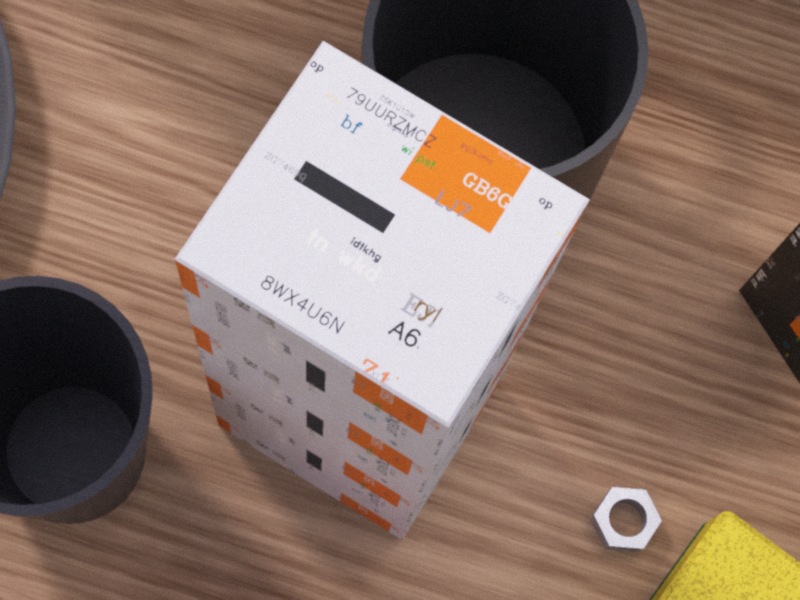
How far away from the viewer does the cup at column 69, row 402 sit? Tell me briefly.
Approximately 60.2 cm.
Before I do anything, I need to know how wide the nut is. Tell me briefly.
1.9 cm
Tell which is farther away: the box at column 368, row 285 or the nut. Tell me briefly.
The nut, I'd say.
